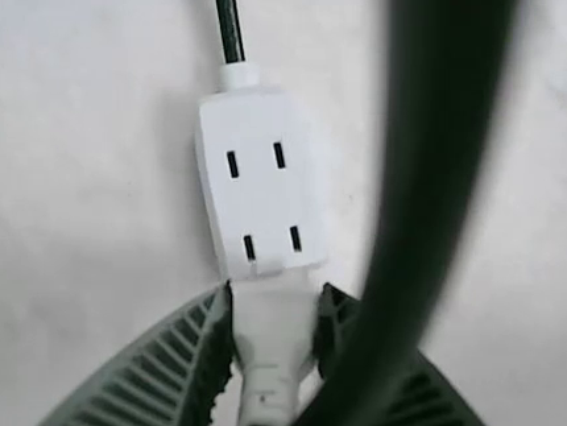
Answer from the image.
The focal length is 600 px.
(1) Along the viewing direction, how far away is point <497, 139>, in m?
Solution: 0.162 metres
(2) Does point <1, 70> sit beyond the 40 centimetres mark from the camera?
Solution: No
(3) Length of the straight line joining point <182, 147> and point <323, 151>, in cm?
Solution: 4.0 centimetres
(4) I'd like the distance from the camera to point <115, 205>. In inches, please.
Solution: 6.7 inches
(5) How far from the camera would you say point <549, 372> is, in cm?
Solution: 17.7 centimetres
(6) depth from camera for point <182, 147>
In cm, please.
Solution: 16.8 centimetres
